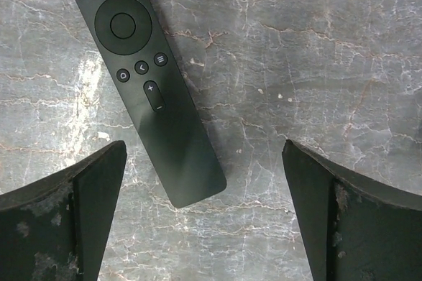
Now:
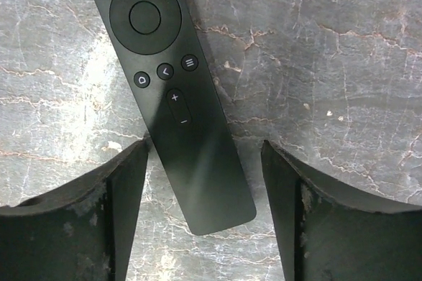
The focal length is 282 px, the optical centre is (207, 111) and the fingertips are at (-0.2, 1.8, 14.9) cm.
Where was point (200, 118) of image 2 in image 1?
[173, 105]
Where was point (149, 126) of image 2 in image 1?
[131, 114]
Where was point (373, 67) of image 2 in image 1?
[310, 56]
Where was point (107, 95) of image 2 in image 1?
[95, 93]
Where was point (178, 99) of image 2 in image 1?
[153, 89]
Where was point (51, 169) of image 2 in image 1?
[49, 161]
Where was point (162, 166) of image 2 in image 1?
[145, 150]
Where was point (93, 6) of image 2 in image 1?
[81, 20]
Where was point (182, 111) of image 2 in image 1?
[157, 99]
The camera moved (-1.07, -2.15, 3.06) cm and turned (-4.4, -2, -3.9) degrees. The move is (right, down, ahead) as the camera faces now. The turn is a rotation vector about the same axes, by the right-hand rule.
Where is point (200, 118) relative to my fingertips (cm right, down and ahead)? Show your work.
Same point in image 1: (173, 105)
Lens distortion: small
With the camera's turn undone = (173, 105) rotated by (4.4, 2, 3.9) degrees = (184, 81)
Shift in y = 81 - 118 = -37 px
Pixels from centre = 81 - 111 = -30 px
Depth = (focal length * move down - pixels from centre * move ahead) / shift = (282 * (-2.15) - (-30) * 3.06) / (-37) = (-606.3 - (-91.8)) / (-37) = -514.5 / (-37) = 13.9 cm
Right of the camera = (x - centre x) * depth / focal length = (200 - 207) * 13.9 / 282 = -0.3 cm
Down from the camera = (y - centre y) * depth / focal length = (118 - 111) * 13.9 / 282 = 0.3 cm
Offset = (right, down, depth) - fingertips = (-0.3, 0.3, 13.9) - (-0.2, 1.8, 14.9) = (-0.1, -1.5, -1.0) cm
If I closed now, would that point be between the fingertips? maybe
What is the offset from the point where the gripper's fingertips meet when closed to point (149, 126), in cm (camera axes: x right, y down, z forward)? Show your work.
Same point in image 1: (131, 114)
Lens distortion: small
With the camera's turn undone = (131, 114) rotated by (4.4, 2, 3.9) degrees = (142, 88)
Shift in y = 88 - 126 = -38 px
Pixels from centre = 88 - 111 = -23 px
Depth = (focal length * move down - pixels from centre * move ahead) / shift = (282 * (-2.15) - (-23) * 3.06) / (-38) = (-606.3 - (-70.38)) / (-38) = -535.92 / (-38) = 14.1 cm
Right of the camera = (x - centre x) * depth / focal length = (149 - 207) * 14.1 / 282 = -2.9 cm
Down from the camera = (y - centre y) * depth / focal length = (126 - 111) * 14.1 / 282 = 0.8 cm
Offset = (right, down, depth) - fingertips = (-2.9, 0.8, 14.1) - (-0.2, 1.8, 14.9) = (-2.7, -1.0, -0.8) cm
If I closed now, would that point be between the fingertips? maybe
